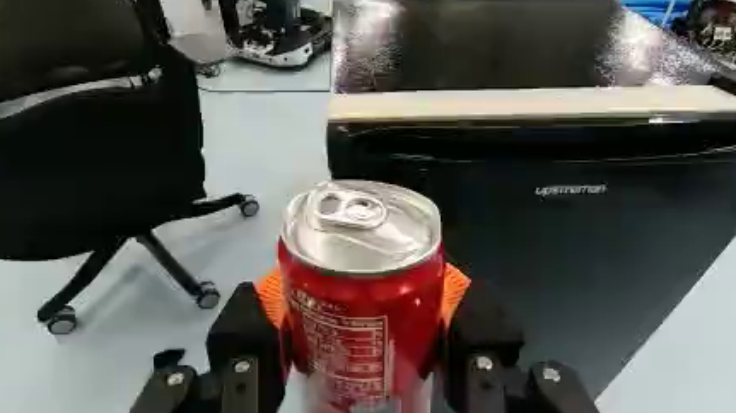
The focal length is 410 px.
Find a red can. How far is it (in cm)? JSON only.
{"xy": [369, 335], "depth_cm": 12.3}
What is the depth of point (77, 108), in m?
0.982
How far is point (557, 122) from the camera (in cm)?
38.3
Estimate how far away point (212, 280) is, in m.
1.206
